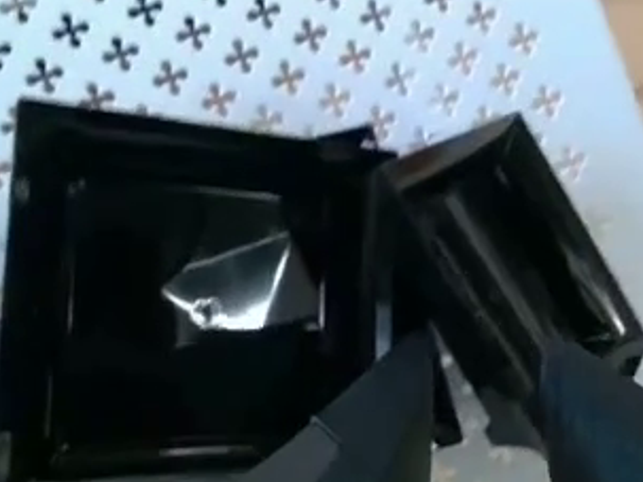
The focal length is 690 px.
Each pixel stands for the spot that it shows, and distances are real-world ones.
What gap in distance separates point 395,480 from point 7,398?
0.072m

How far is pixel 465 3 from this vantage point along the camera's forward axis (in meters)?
0.159

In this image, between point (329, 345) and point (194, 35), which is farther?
point (194, 35)

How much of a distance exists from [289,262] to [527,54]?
0.078 meters

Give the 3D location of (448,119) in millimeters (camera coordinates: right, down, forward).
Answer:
(30, -28, 157)

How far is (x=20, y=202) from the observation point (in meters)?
0.117

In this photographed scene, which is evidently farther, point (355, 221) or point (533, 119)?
point (533, 119)

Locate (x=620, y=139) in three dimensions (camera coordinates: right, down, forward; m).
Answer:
(0.072, -0.025, 0.158)

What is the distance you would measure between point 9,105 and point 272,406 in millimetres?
85

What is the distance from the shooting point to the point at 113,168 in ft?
0.418

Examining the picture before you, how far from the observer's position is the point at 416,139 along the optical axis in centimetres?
15.7

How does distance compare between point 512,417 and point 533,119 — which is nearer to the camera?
point 512,417

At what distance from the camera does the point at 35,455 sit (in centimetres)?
11.7

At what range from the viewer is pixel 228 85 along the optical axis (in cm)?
15.7

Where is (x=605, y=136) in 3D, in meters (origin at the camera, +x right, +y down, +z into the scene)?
(0.068, -0.025, 0.158)

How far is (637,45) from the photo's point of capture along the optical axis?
0.324 m

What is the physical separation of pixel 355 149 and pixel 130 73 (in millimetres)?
59

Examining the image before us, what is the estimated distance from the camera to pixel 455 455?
0.150 m

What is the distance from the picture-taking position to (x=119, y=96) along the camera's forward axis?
15.6 cm

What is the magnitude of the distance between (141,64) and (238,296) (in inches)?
2.40

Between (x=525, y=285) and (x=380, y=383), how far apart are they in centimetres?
4.8
